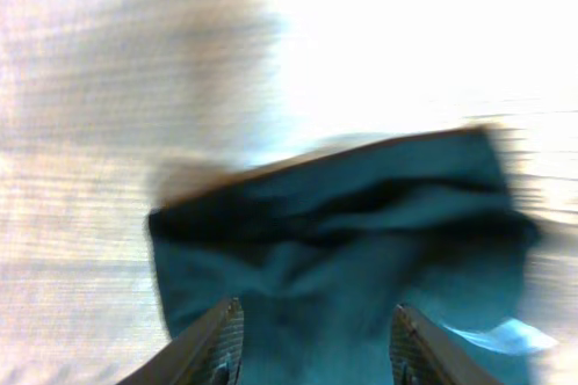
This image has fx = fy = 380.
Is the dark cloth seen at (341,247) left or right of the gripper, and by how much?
right 1.5 cm
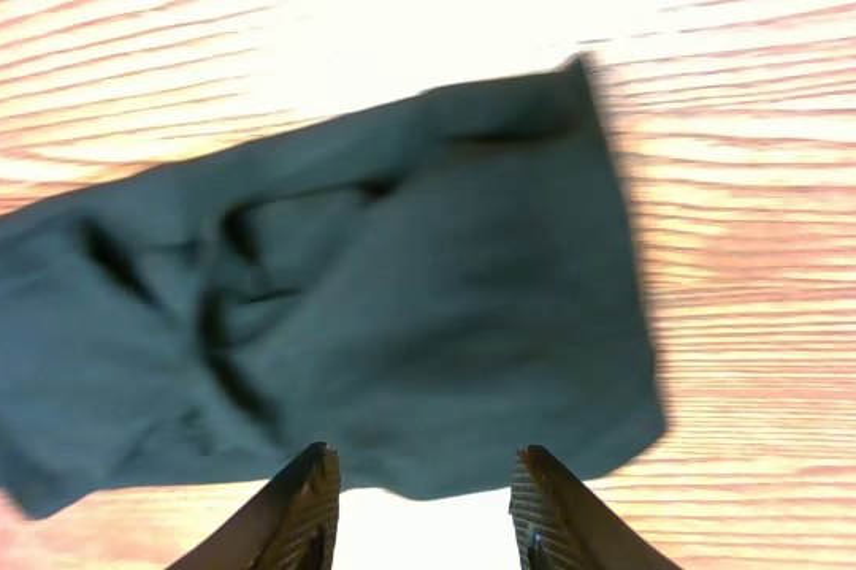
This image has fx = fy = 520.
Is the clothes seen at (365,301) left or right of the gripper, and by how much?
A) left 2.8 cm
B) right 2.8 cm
A)
